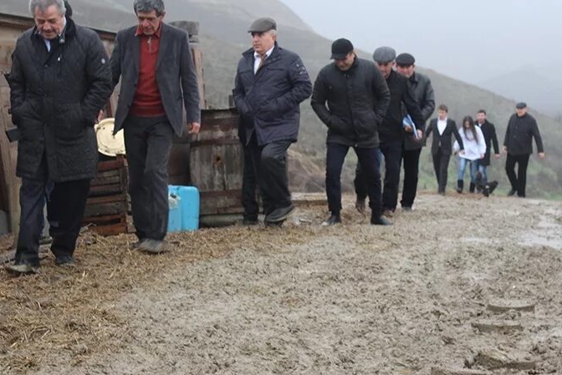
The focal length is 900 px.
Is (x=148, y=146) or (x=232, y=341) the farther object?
(x=148, y=146)

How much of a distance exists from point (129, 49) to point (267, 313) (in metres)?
3.10

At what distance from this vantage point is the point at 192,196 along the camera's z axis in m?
9.91

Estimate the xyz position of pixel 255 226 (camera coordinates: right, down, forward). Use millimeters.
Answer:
(-281, 435, 9947)

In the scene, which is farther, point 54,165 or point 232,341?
point 54,165

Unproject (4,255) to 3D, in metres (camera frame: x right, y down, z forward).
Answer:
(-2.34, 0.58, 7.73)

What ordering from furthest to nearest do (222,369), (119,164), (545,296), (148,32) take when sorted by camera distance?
(119,164), (148,32), (545,296), (222,369)

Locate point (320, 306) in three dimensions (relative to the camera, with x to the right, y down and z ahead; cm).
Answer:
(27, 81, 607)

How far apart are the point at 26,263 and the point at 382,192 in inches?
204

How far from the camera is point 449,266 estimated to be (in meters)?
7.60

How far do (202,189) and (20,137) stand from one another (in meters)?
3.48

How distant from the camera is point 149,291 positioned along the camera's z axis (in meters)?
6.45

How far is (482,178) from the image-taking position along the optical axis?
61.6 ft

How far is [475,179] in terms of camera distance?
1879cm

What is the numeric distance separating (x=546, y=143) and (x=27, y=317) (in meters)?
47.8

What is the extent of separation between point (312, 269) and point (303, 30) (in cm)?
7120

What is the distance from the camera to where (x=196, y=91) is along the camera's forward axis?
8.01 m

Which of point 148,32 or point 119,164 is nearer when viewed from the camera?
point 148,32

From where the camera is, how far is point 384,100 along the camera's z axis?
10142 millimetres

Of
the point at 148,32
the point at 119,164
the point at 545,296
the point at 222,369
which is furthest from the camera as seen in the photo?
the point at 119,164

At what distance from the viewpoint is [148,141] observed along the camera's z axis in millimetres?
7917

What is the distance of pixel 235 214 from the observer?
409 inches

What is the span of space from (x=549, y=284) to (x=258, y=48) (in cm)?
400
